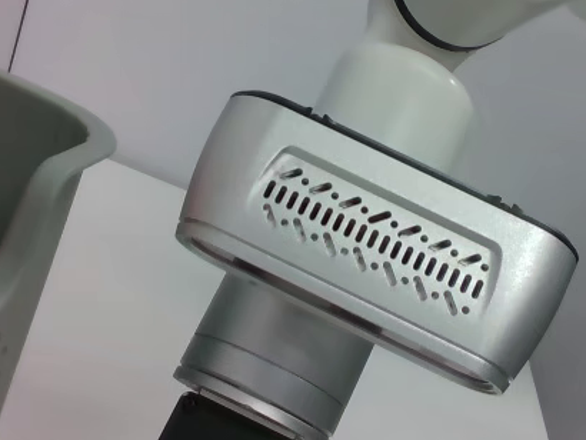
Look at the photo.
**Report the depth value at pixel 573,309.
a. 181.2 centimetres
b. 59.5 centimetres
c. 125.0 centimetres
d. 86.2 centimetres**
d. 86.2 centimetres

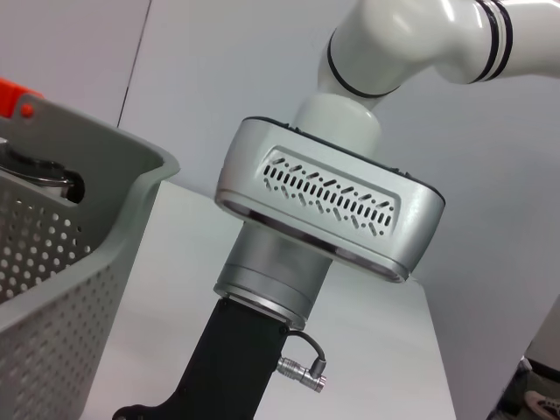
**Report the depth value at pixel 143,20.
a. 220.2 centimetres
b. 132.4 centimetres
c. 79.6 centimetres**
c. 79.6 centimetres

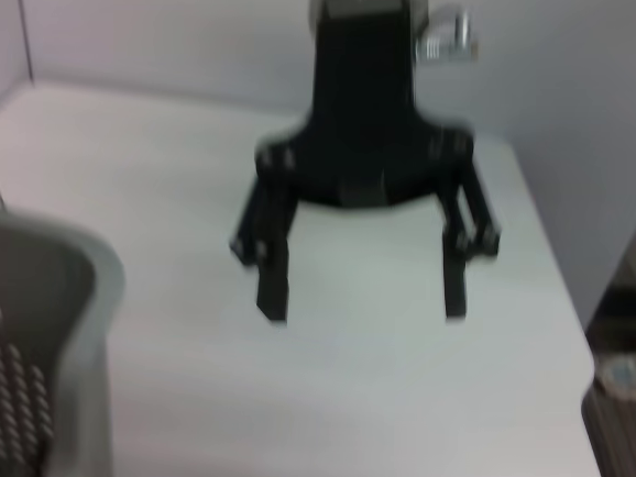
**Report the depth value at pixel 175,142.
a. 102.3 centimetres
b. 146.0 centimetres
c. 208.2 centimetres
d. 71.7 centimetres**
d. 71.7 centimetres

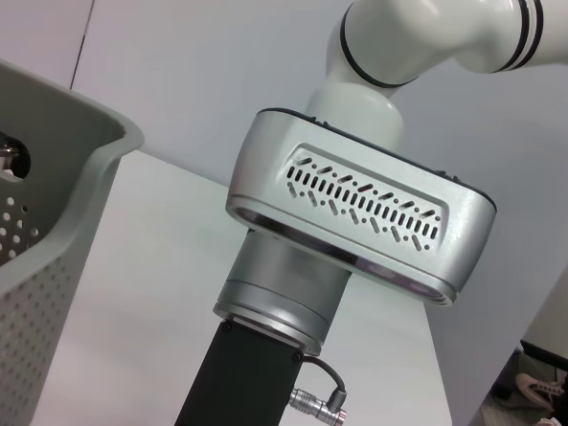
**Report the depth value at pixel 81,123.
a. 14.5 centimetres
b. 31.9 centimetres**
b. 31.9 centimetres

